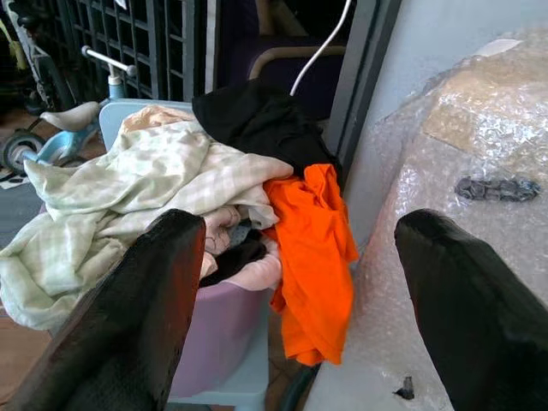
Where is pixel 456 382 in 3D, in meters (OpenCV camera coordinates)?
(0.038, 0.039, 0.074)

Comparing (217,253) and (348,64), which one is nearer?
(217,253)

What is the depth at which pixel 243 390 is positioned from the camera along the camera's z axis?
1.860ft

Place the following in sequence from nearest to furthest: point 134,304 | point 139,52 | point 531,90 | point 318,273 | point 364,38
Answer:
1. point 134,304
2. point 531,90
3. point 318,273
4. point 364,38
5. point 139,52

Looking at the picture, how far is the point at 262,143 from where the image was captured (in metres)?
0.473

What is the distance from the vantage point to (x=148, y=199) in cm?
37.1

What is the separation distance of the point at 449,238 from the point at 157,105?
549mm

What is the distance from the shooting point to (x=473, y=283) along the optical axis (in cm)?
6.7

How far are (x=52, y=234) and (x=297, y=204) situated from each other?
9.66 inches

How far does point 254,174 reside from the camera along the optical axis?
0.387 m

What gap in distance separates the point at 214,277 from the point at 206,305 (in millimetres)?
30

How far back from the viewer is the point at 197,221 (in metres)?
0.096

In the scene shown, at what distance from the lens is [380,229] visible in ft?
1.187

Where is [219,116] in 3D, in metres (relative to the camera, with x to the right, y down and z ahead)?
(-0.085, -0.125, 0.511)

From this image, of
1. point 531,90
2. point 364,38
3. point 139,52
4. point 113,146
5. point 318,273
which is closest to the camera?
point 531,90

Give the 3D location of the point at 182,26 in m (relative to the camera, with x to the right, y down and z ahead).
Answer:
(-0.339, -0.628, 1.233)

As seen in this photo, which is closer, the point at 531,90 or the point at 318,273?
the point at 531,90

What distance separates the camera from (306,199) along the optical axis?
383 millimetres

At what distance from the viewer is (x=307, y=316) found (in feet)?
1.191

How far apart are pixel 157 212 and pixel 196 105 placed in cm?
23.8

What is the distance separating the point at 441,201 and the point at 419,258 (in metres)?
0.243

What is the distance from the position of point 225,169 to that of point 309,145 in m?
0.131

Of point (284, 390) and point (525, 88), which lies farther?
point (284, 390)
